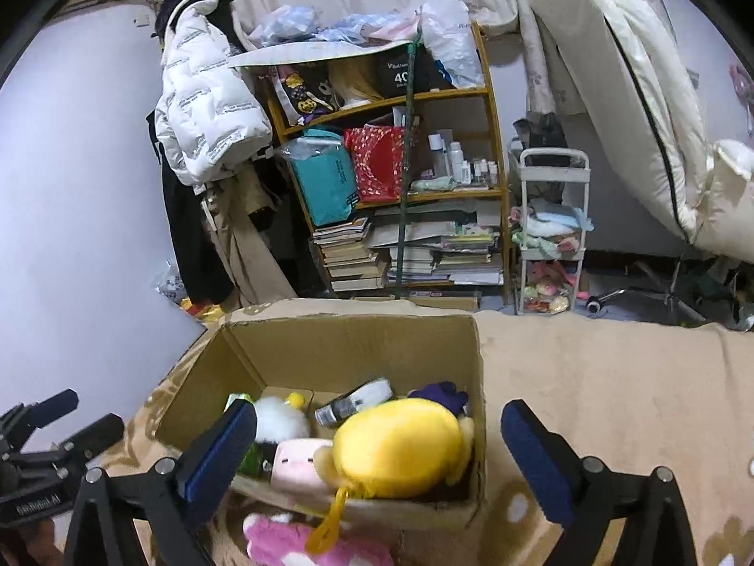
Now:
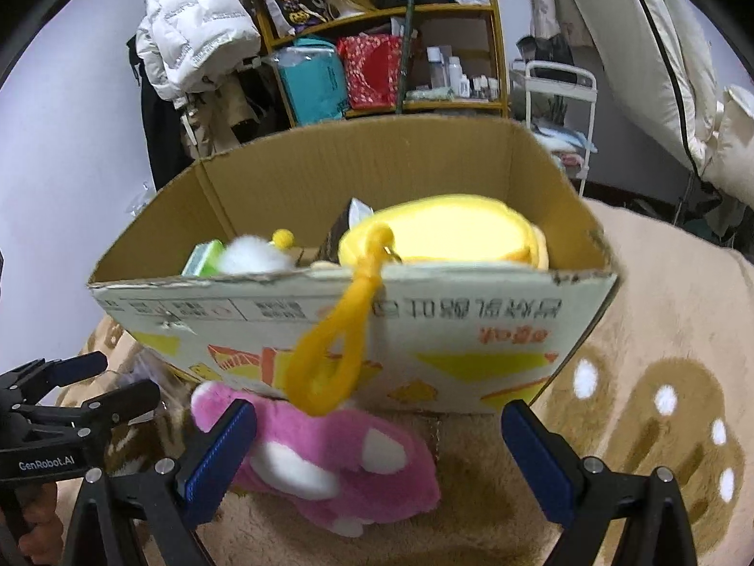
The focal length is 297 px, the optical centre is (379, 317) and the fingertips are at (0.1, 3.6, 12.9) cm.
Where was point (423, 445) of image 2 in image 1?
[387, 558]
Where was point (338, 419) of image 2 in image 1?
[335, 550]
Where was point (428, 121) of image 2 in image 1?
[403, 318]
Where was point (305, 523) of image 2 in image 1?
out of view
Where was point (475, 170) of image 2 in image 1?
[436, 351]
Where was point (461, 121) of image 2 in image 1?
[428, 318]
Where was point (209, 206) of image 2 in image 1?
[237, 359]
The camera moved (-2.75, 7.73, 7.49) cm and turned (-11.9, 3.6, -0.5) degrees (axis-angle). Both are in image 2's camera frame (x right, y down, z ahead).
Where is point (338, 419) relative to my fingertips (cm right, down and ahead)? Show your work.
In image 1: (335, 550)
Lens distortion: too large to triangulate
Estimated depth ≈ 10.8 cm
Right of the camera ≈ -1.6 cm
Down from the camera ≈ 3.9 cm
From the fingertips = (right, down, depth) - fingertips = (-1.6, 3.9, 10.8) - (0.1, 3.6, 12.9) = (-1.7, 0.3, -2.1) cm
Would closing now pinch that exact spot? yes
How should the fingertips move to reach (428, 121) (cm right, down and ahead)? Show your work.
In image 1: (403, 318)
Lens distortion: too large to triangulate
Estimated depth ≈ 15.5 cm
Right of the camera ≈ 3.1 cm
Down from the camera ≈ -12.3 cm
From the fingertips = (right, down, depth) - fingertips = (3.1, -12.3, 15.5) - (0.1, 3.6, 12.9) = (3.0, -15.9, 2.6) cm
Would closing now pinch that exact spot? no
